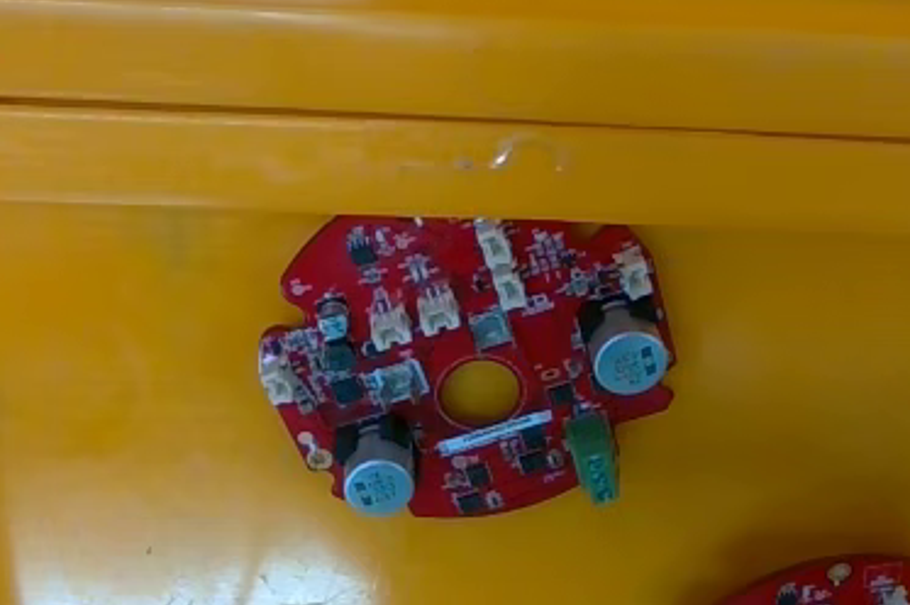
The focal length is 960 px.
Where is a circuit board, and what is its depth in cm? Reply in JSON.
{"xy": [376, 320], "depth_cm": 21.0}
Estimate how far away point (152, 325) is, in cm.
22.1
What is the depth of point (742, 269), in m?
0.22
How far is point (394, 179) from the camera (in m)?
0.15
